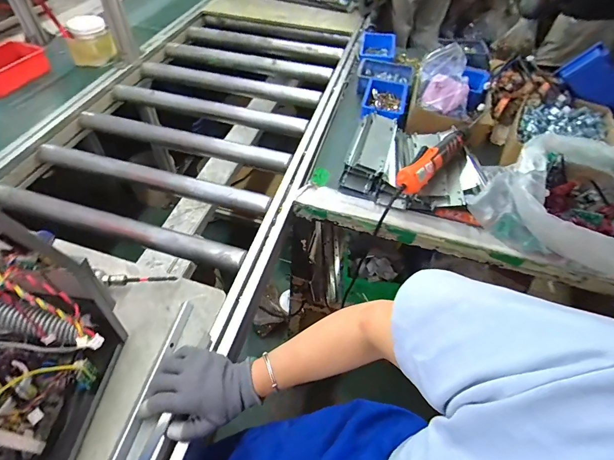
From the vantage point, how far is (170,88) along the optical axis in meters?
1.160

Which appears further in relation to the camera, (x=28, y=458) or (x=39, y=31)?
(x=39, y=31)

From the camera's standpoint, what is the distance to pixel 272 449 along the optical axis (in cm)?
51.7

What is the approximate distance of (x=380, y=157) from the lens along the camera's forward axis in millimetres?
711

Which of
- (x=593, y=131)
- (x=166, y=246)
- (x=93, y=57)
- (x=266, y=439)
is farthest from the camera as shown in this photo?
(x=93, y=57)

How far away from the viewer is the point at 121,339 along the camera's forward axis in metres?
0.493

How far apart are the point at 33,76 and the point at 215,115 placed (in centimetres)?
52.1

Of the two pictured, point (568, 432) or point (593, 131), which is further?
point (593, 131)

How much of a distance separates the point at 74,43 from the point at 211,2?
0.635 metres

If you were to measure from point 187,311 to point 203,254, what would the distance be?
0.137 metres

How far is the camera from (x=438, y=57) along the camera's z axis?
88.1 cm

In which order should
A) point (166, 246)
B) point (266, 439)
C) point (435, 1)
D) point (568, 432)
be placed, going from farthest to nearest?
point (435, 1)
point (166, 246)
point (266, 439)
point (568, 432)

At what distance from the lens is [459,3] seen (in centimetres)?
211.5

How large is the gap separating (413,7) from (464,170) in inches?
61.01

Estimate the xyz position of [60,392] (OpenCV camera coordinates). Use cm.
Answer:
(-33.0, 21.7, 44.3)

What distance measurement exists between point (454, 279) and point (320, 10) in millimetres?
1394

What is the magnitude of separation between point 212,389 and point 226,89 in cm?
98.8

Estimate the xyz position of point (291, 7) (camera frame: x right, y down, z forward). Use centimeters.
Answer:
(-6.3, -89.1, 138.0)

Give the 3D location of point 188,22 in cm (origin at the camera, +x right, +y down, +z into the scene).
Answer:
(-44.2, -76.9, 125.6)

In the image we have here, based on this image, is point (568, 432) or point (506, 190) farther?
point (506, 190)

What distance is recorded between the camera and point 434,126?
2.756 ft

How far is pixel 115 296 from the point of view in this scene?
22.25 inches

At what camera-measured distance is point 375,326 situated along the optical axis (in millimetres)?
398
